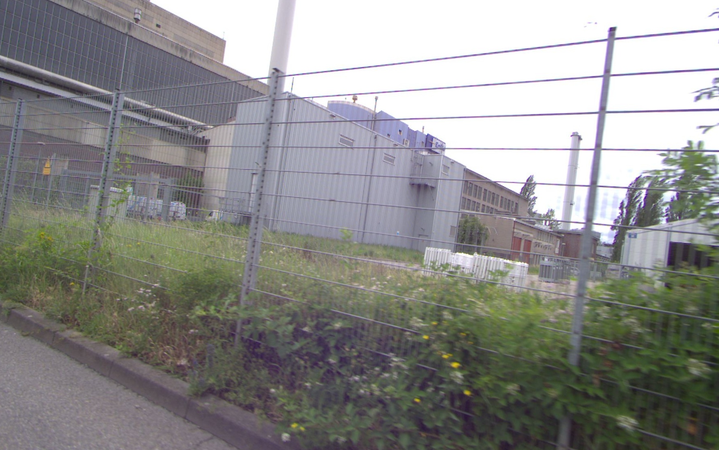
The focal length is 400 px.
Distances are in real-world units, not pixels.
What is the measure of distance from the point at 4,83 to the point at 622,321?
69.2 meters

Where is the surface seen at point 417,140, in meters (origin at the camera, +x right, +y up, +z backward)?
(0.40, 0.55, -2.73)

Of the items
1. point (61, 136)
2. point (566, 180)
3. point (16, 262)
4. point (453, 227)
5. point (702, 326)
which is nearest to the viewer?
point (702, 326)

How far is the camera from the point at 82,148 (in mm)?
5048

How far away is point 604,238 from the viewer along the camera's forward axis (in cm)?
216

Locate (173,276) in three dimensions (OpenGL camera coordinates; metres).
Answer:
(-2.08, -0.55, -4.48)

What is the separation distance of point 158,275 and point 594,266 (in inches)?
164

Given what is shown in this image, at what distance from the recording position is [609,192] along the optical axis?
85.3 inches

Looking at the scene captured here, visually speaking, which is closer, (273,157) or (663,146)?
(663,146)

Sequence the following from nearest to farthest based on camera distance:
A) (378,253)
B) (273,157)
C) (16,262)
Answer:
(273,157)
(16,262)
(378,253)

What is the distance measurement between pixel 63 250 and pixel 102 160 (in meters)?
1.60

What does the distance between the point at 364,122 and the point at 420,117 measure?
0.44m

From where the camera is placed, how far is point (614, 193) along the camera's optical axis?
2285 millimetres

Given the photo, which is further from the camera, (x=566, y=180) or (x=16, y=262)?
(x=16, y=262)

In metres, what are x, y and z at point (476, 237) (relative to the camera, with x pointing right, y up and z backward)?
(21.97, -2.17, -75.75)

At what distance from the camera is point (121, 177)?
4540 mm

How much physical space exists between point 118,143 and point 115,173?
35 cm

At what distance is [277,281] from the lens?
4163 millimetres

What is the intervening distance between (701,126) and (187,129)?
13.2 ft

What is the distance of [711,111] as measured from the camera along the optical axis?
6.23 ft

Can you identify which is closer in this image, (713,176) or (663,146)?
(663,146)

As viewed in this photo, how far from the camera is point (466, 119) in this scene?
2589 mm

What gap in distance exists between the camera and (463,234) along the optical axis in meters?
76.3
